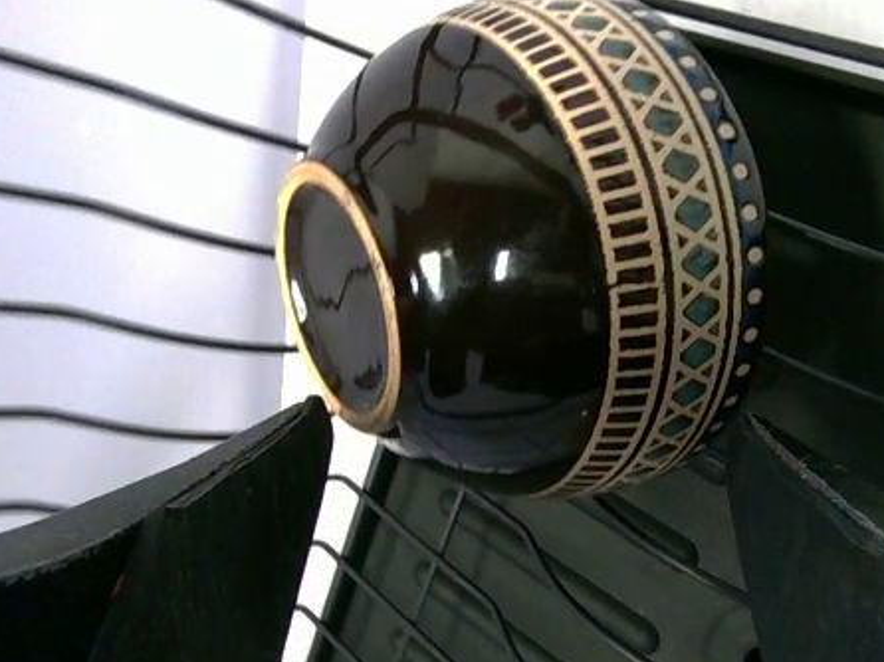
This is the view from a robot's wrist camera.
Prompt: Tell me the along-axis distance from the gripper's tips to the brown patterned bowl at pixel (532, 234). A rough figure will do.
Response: It's 0.01 m.

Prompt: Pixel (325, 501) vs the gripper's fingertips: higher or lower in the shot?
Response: Pixel (325, 501) is lower in the shot.

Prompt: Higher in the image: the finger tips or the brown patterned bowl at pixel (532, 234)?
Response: The brown patterned bowl at pixel (532, 234) is higher in the image.

